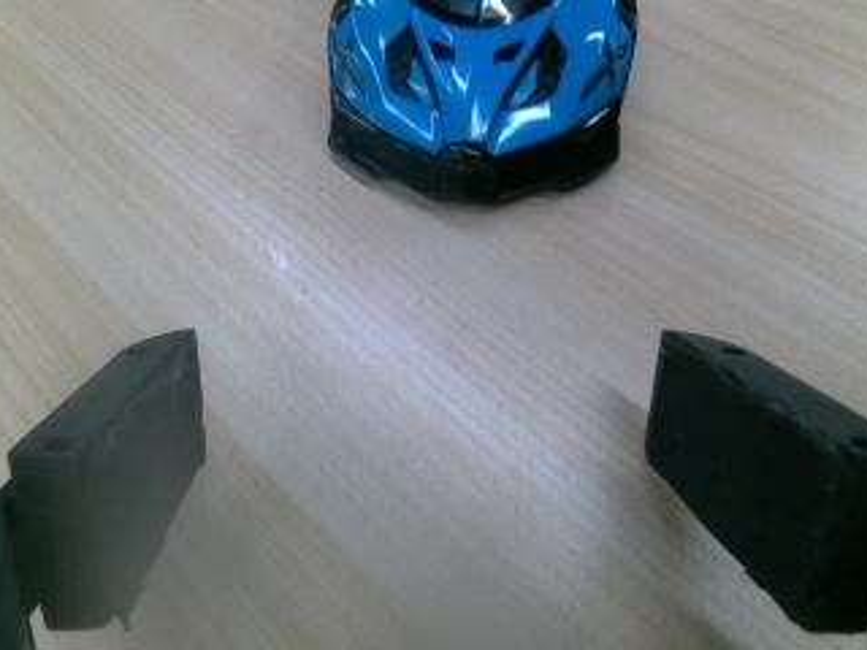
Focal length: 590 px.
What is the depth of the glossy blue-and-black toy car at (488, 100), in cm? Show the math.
Actual size ≈ 6.2 cm
Opposite edges: (331, 100), (621, 100)
Apparent size = 621 - 331 = 290 px
Distance from the camera = focal length · actual size / apparent size = 590 · 6.2 / 290 = 12.6 cm
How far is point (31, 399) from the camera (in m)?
0.12
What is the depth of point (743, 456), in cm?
7.1
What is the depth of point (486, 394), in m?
0.11
